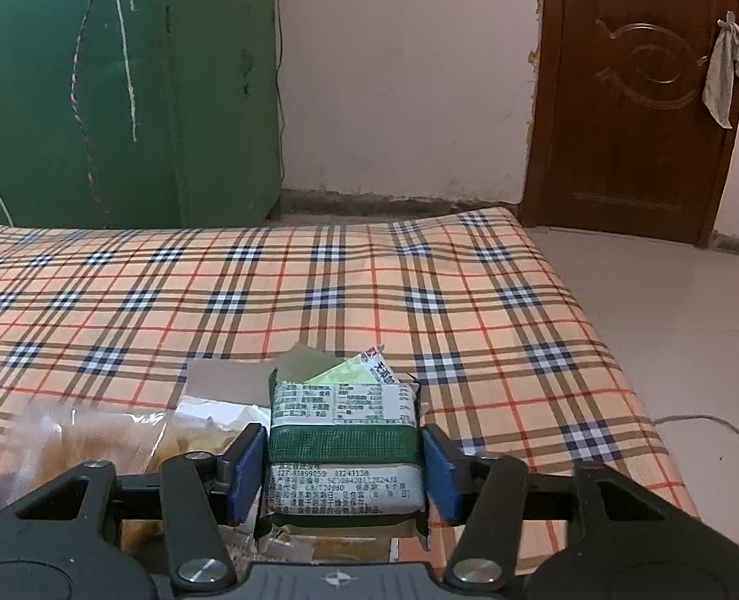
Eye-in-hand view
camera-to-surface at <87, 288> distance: 18.2 inches
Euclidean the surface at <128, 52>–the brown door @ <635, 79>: 61.5 inches
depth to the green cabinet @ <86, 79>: 25.1 inches
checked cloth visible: Yes
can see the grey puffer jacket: No
